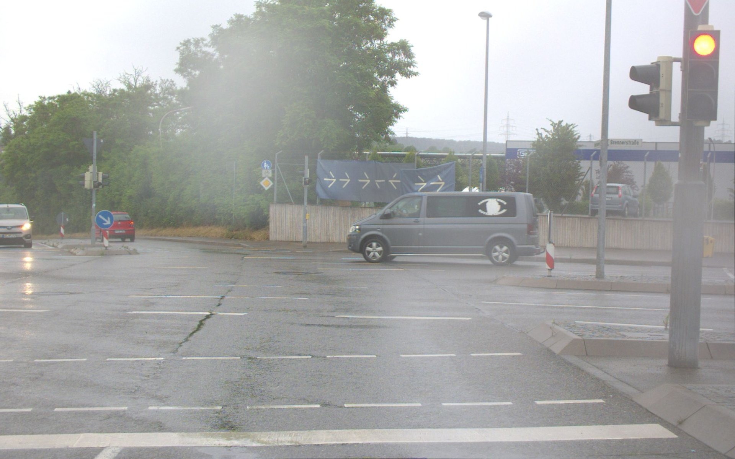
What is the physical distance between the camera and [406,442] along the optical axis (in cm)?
828

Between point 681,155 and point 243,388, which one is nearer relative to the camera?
point 681,155

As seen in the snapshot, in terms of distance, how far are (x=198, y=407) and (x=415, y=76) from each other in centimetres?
4712

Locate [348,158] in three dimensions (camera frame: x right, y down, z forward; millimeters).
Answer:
(-709, -2819, 56126)

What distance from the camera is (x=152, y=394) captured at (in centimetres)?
1028

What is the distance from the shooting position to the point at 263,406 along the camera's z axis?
32.0 feet

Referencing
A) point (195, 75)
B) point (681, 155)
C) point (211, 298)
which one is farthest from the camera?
point (195, 75)

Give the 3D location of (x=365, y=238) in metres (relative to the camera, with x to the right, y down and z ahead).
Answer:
(0.03, 0.50, 49.58)

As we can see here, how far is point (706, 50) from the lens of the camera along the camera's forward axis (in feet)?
27.7

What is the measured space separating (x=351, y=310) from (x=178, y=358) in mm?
6323

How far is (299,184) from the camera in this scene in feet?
179

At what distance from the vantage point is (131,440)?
27.3 ft

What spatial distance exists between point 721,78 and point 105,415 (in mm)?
4834

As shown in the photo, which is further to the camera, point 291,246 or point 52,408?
point 291,246

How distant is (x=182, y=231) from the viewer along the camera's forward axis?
248 ft

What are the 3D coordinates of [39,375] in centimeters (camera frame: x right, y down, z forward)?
(-286, 131, 1152)

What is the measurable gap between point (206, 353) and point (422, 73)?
144ft

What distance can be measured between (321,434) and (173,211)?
7184 cm

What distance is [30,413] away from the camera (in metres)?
9.37

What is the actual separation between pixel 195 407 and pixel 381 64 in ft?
147

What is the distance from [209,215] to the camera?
71258mm

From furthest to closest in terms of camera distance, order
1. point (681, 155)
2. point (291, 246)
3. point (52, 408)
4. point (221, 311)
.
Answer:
point (291, 246) > point (221, 311) > point (52, 408) > point (681, 155)
